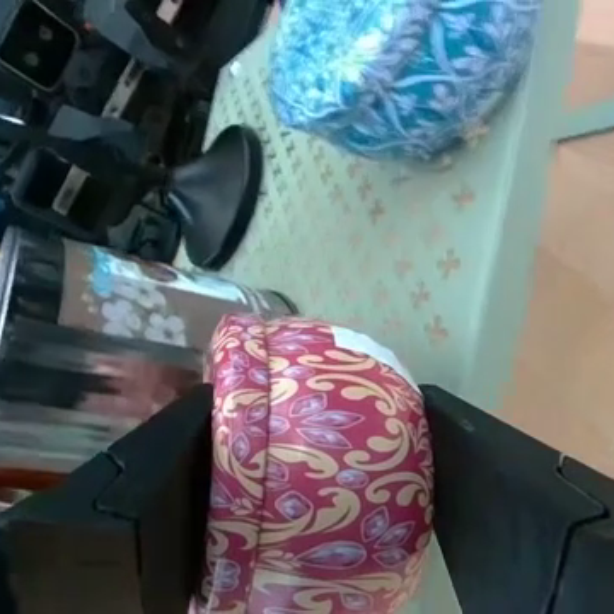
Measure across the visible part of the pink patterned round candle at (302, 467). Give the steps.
Actual size ~ 3.6 cm
Edge pixels: (213, 462), (431, 475)
Size in pixels = sqrt((431 - 213)**2 + (475 - 462)**2) = 218 px
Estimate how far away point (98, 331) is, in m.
0.142
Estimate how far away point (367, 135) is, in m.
0.123
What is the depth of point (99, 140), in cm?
34.5
